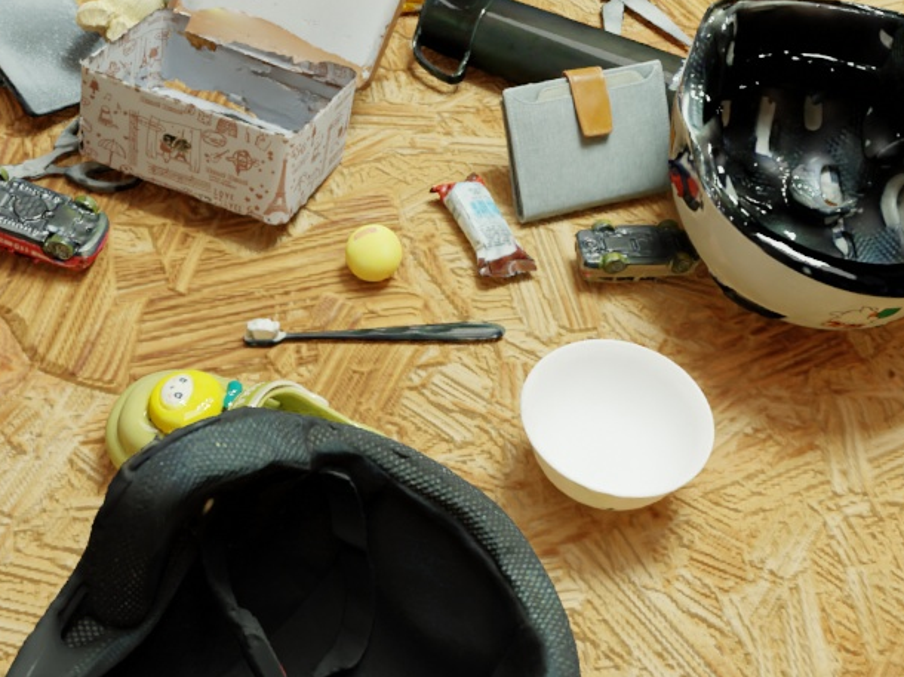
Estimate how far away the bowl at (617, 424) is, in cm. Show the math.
Edge pixels: (522, 424), (715, 424)
Actual span: about 12.0 cm
Span in pixels = 715 - 522 = 193 px
Focal length: about 1360 px
Distance from the camera = focal length * actual span / span in pixels = 1360 * 12.0 / 193 = 84.6 cm
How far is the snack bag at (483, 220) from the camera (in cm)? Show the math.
Edge pixels: (456, 181), (512, 278)
Actual span: about 8.2 cm
Span in pixels = sqrt((512 - 456)^2 + (278 - 181)^2) = 112 px
Distance from the camera = focal length * actual span / span in pixels = 1360 * 8.2 / 112 = 99.6 cm
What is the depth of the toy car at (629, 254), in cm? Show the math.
Edge pixels: (576, 250), (693, 249)
Actual span: about 8.5 cm
Span in pixels = sqrt((693 - 576)^2 + (250 - 249)^2) = 117 px
Distance from the camera = focal length * actual span / span in pixels = 1360 * 8.5 / 117 = 98.8 cm
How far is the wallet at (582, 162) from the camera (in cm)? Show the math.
Edge pixels: (508, 157), (668, 126)
Actual span: about 12.3 cm
Span in pixels = sqrt((668 - 508)^2 + (157 - 126)^2) = 163 px
Distance from the camera = focal length * actual span / span in pixels = 1360 * 12.3 / 163 = 102.6 cm
